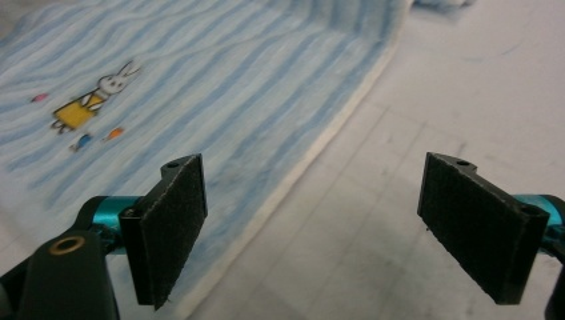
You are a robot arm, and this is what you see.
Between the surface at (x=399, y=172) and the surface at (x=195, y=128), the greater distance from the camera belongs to the surface at (x=195, y=128).
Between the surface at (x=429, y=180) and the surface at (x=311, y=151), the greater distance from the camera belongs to the surface at (x=311, y=151).
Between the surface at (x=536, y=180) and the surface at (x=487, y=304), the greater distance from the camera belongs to the surface at (x=536, y=180).
